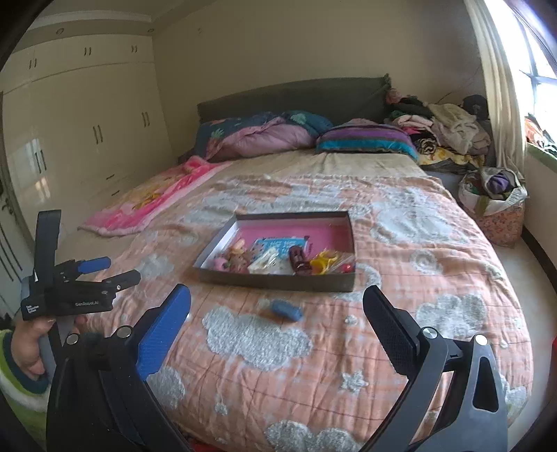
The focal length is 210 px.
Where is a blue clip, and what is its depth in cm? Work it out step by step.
Position in the image: (286, 309)
Edge pixels: (270, 303), (302, 317)
Span in the image = √((302 − 270)² + (317 − 303)²) = 35 px
Actual span ≈ 5.3 cm
Depth = focal length × actual span ÷ span in the image = 210 × 5.3 ÷ 35 = 31.8 cm
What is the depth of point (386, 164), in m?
0.924
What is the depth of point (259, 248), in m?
0.426
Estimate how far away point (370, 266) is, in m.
0.370
